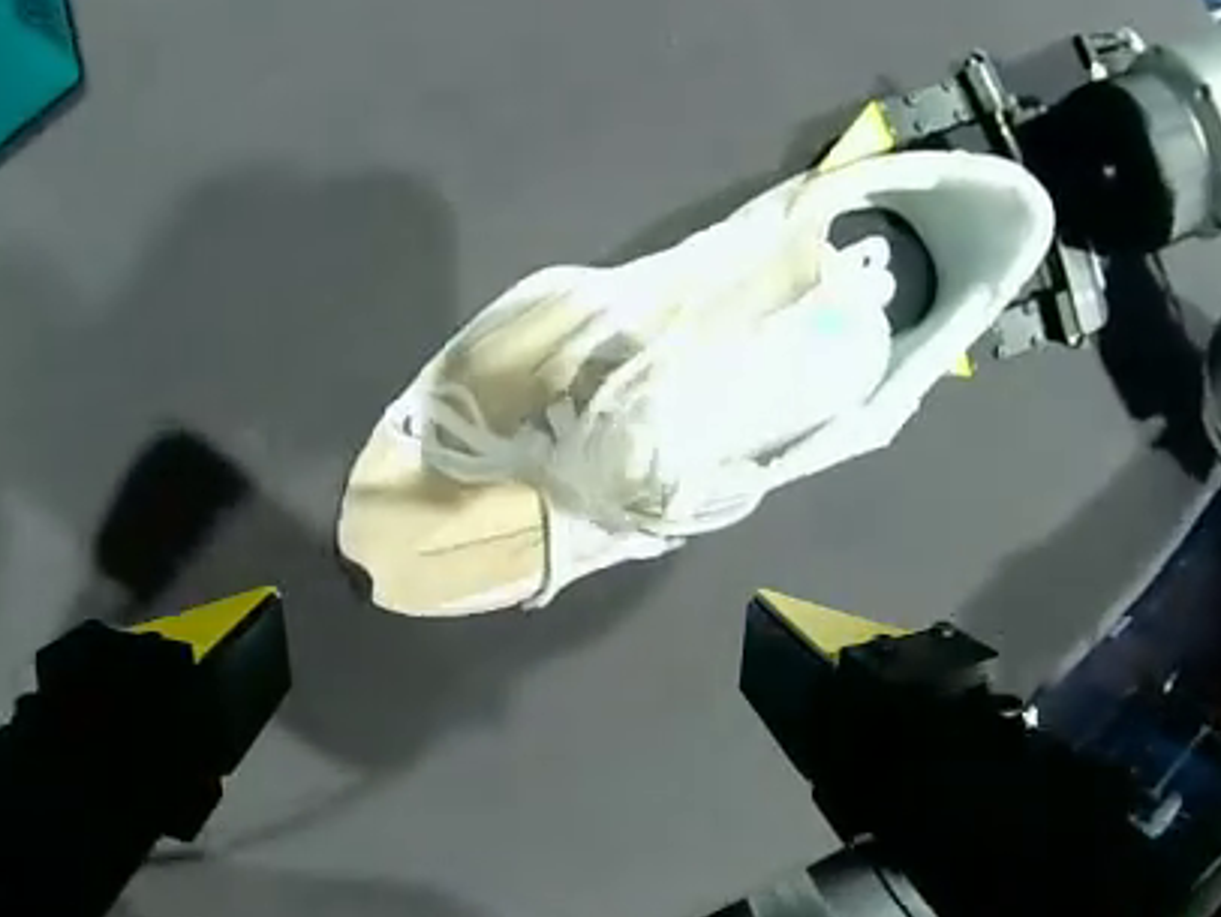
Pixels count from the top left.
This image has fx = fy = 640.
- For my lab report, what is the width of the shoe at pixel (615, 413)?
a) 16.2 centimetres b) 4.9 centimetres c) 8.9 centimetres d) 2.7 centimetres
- c
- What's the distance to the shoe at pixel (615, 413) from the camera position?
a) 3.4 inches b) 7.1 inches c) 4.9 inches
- b
